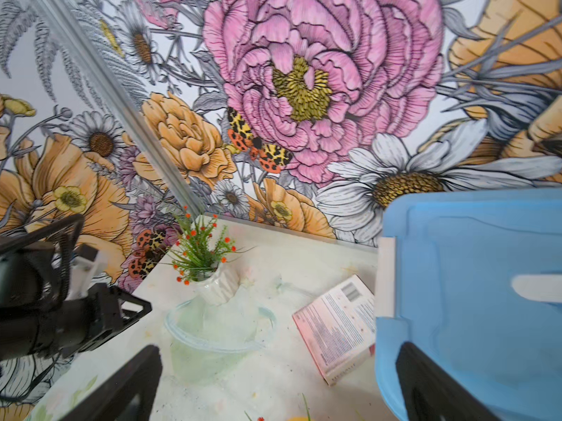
Answer this for the image: point (x=527, y=238) closer to the camera than point (x=488, y=162)? yes
I'd like to know the distance between point (x=31, y=320) and point (x=527, y=238). Give it in inches. Answer in a sentence. Point (x=527, y=238) lies at a distance from point (x=31, y=320) of about 20.6 inches.
How far is point (x=488, y=162) located from point (x=129, y=176)? Give it in inches. Answer in a sentence. Measured point to point, point (x=488, y=162) and point (x=129, y=176) are 30.6 inches apart.
